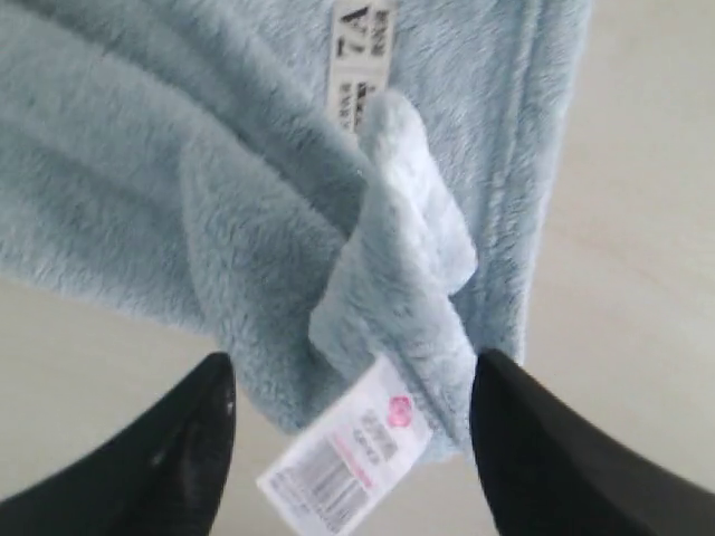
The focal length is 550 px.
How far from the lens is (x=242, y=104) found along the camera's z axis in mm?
197

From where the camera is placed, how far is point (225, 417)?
0.362ft

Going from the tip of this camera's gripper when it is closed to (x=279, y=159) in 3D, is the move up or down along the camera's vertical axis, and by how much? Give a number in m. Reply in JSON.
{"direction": "up", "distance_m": 0.064}

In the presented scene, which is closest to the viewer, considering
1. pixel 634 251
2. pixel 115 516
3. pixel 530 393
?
pixel 115 516

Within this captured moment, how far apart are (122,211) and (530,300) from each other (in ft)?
0.551

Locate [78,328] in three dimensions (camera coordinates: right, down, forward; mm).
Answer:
(-116, 35, 233)

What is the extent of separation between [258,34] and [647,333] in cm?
20.2

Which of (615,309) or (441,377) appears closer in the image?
(441,377)

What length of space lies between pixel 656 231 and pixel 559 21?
9.5 cm

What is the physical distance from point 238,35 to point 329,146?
0.048 meters

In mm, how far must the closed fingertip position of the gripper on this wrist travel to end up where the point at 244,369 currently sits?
99

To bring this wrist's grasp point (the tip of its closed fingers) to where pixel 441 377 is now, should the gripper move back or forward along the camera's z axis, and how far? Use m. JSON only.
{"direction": "forward", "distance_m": 0.055}

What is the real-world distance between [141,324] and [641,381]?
222mm

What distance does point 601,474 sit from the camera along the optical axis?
0.237ft

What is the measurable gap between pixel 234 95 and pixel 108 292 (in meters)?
0.092

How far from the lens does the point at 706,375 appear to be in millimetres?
251

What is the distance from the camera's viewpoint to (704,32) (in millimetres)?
201

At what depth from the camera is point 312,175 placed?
20.5 cm

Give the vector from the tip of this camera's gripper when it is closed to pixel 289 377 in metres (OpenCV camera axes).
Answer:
(-0.025, 0.019, 0.092)

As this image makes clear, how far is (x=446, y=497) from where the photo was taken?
270mm

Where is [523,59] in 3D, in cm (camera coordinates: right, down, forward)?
(5.8, -6.5, 19.3)

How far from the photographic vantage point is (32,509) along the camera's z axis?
6.3 centimetres

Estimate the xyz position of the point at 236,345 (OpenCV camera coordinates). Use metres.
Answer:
(-0.045, 0.038, 0.207)

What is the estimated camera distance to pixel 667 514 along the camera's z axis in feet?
0.203

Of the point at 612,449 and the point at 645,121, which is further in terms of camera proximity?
the point at 645,121

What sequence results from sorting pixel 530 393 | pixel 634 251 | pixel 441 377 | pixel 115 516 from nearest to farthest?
pixel 115 516 < pixel 530 393 < pixel 441 377 < pixel 634 251

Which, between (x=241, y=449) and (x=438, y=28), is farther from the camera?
(x=241, y=449)
